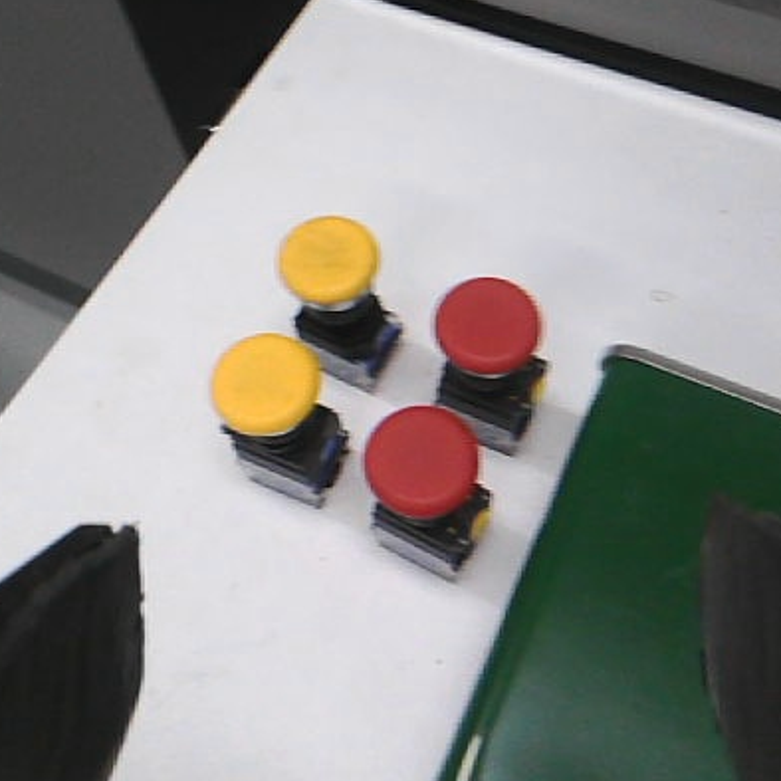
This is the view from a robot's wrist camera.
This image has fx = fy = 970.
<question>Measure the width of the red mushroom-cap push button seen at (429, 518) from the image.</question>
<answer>3.2 centimetres.</answer>
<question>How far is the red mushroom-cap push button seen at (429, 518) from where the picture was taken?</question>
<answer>32.7 centimetres.</answer>
